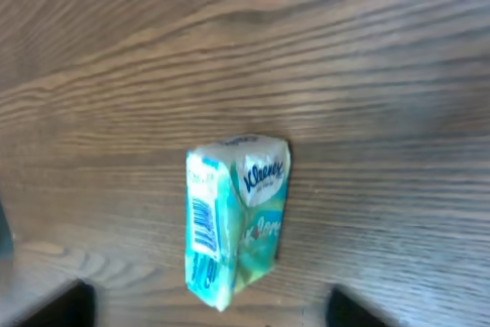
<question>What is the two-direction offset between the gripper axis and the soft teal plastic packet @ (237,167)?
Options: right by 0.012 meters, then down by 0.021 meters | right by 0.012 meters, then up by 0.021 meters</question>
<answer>right by 0.012 meters, then up by 0.021 meters</answer>
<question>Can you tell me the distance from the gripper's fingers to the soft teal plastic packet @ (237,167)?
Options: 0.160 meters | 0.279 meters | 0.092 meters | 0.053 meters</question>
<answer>0.053 meters</answer>
